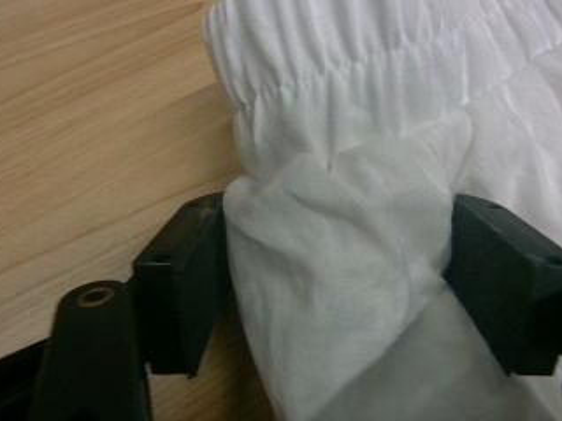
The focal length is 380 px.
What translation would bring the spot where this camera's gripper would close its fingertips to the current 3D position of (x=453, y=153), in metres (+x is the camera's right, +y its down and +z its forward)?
(0.040, -0.026, 0.009)

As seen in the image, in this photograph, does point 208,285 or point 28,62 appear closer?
point 208,285

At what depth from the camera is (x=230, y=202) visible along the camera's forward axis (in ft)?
0.32

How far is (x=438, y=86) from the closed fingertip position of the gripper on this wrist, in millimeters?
62

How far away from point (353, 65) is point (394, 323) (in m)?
0.07

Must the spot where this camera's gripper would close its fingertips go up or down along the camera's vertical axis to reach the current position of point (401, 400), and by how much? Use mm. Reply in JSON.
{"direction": "down", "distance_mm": 35}

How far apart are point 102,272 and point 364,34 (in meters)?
0.10

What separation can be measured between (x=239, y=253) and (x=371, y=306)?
33 mm

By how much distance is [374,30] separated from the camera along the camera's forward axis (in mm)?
102

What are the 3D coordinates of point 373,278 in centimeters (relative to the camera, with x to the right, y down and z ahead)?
(2.2, 1.6, 8.8)

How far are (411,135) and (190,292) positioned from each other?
82 millimetres

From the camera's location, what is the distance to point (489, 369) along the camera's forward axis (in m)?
0.08

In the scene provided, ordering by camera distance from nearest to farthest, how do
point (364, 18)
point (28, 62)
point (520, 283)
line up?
point (520, 283), point (364, 18), point (28, 62)

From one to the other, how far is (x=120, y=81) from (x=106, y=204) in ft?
0.16

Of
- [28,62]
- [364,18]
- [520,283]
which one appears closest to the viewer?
[520,283]

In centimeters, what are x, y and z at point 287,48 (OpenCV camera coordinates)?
(0.2, -4.1, 9.6)

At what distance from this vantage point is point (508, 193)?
0.369ft

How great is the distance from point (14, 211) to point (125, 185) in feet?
0.10

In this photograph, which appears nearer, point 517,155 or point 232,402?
point 232,402

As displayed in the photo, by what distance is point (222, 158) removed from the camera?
0.10 m

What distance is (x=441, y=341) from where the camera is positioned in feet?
0.28

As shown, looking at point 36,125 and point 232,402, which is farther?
point 36,125

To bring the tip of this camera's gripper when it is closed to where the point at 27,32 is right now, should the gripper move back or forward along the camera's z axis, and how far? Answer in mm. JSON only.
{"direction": "forward", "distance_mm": 31}

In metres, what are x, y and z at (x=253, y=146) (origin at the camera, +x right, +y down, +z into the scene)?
(-0.007, -0.017, 0.100)

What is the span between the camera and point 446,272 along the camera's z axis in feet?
0.32

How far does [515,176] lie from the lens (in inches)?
4.66

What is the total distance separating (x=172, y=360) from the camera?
0.255 feet
